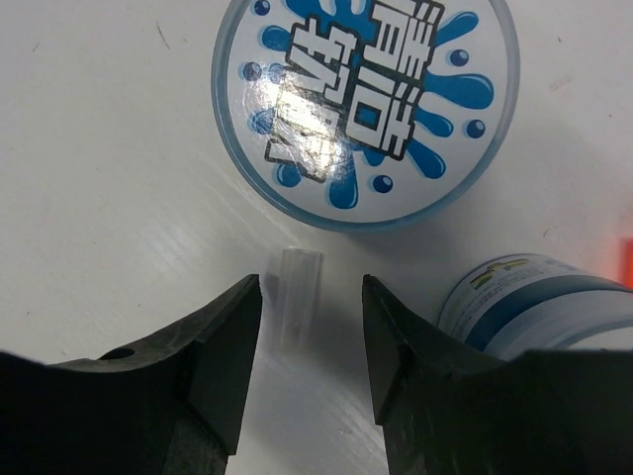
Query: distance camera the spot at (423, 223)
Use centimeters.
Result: Roughly 14.8 centimeters
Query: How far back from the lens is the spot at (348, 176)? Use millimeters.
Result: Roughly 82 millimeters
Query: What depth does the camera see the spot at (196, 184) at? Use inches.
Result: Roughly 6.2 inches
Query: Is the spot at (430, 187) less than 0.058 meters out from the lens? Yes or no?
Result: No
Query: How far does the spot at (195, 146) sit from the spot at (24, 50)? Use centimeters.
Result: Roughly 8.3 centimeters
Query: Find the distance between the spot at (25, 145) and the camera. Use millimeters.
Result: Roughly 163 millimeters
